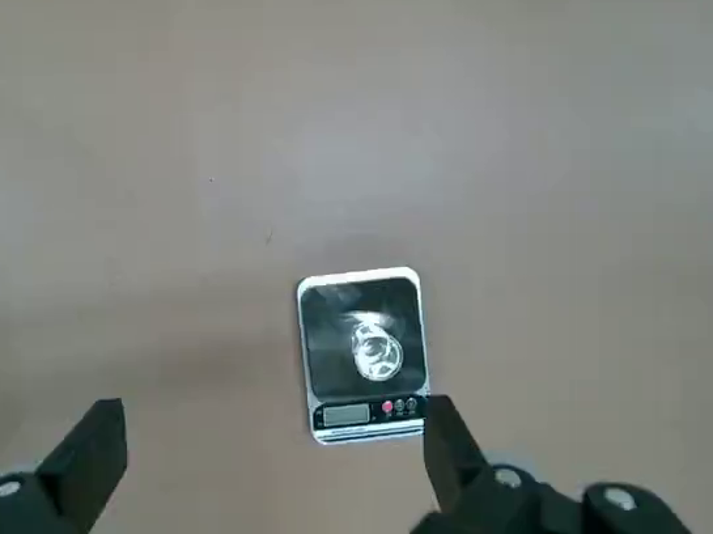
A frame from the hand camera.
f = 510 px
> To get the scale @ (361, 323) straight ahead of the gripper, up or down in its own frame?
down
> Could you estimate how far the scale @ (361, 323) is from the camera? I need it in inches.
23.3 in
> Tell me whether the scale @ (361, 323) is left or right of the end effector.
right
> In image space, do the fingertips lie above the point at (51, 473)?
yes
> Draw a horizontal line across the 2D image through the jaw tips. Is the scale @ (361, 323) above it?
yes
